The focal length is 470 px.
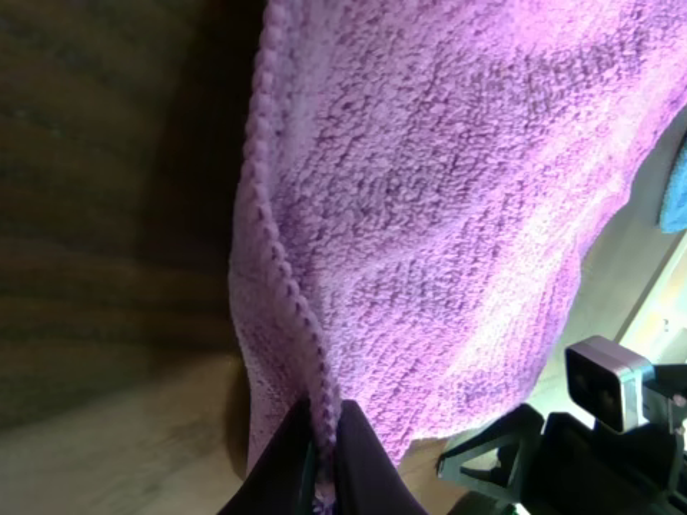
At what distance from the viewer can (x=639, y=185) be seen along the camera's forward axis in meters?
0.383

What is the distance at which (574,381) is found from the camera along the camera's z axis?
0.286m

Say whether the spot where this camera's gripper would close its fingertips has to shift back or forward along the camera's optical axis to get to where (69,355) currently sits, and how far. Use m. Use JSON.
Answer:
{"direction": "back", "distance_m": 0.024}

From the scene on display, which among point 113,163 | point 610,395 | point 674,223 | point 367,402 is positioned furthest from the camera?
point 674,223

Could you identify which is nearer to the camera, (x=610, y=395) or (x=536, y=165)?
(x=536, y=165)

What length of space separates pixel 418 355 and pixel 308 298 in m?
0.067

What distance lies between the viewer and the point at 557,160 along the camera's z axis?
16.6 cm

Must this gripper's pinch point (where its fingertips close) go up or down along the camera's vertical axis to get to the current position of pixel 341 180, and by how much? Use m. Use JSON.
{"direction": "up", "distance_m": 0.049}

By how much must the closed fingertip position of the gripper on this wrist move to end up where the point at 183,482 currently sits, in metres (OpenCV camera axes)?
(-0.033, 0.020, 0.014)

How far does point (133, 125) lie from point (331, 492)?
0.218 feet

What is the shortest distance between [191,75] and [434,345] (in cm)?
11.9

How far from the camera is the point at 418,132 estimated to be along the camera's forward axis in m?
0.104

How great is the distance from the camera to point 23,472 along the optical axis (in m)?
0.074

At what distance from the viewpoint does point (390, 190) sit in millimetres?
103

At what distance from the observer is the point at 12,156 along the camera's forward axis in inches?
2.09

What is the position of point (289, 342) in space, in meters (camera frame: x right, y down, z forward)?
(-0.010, 0.016, 0.085)

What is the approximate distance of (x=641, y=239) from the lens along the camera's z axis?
1.703 feet

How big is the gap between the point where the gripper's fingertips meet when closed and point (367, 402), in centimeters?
5.4

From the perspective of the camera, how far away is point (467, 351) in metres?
0.204

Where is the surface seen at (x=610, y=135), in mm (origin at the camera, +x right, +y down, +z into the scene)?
(116, -53, 207)

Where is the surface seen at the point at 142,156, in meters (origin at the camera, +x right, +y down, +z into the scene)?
(-0.029, -0.015, 0.065)

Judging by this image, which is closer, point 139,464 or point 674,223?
point 139,464

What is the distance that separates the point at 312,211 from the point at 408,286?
0.165ft

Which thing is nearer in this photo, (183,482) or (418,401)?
(183,482)

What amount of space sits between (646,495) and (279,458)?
26.2 cm

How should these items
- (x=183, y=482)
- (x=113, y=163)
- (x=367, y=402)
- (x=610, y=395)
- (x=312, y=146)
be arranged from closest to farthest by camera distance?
(x=113, y=163)
(x=312, y=146)
(x=183, y=482)
(x=367, y=402)
(x=610, y=395)
